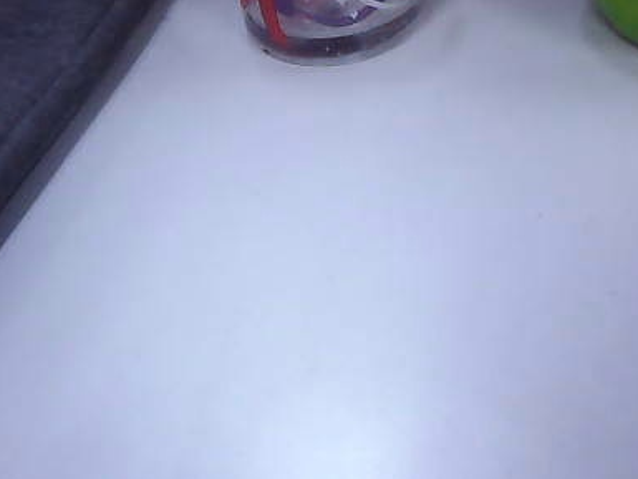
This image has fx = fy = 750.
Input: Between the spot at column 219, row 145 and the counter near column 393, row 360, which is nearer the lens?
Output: The closer one is the counter near column 393, row 360.
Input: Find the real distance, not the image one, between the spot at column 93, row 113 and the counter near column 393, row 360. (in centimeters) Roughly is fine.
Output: Just about 16 centimetres.
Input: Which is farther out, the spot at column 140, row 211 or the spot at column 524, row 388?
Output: The spot at column 140, row 211 is the more distant one.
